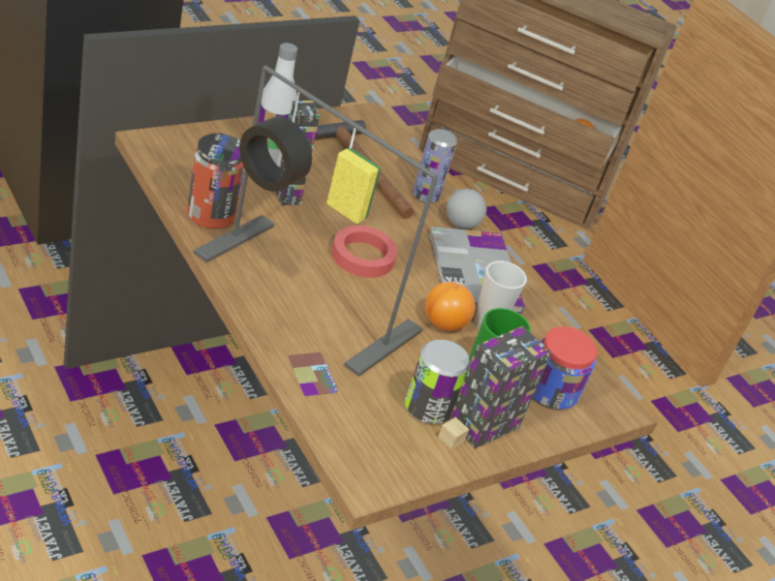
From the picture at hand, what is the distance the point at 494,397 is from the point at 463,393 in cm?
6.6

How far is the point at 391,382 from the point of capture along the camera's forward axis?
70.46 inches

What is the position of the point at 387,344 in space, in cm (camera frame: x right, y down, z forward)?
(-0.1, 8.4, 183.2)

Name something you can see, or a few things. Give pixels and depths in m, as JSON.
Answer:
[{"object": "cube", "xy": [452, 433], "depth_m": 1.698}, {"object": "jar", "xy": [566, 367], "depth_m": 1.769}]

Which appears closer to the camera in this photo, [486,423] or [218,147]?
[486,423]

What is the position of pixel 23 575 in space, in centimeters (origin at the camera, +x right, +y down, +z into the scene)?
(-69.5, 54.5, 225.2)

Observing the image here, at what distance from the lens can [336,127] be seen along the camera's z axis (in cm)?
224.8

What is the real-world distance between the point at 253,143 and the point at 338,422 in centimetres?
44.2

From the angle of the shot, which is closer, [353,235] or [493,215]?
[353,235]

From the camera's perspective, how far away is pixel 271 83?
6.735 feet

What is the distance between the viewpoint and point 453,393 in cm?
170.4

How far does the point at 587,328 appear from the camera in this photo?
320.0cm

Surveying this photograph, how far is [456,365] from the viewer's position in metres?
1.686

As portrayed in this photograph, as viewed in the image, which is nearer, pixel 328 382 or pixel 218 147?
pixel 328 382

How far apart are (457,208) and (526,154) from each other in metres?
1.462

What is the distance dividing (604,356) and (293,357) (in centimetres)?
152.5

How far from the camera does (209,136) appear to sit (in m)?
1.924

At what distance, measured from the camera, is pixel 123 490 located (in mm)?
2454
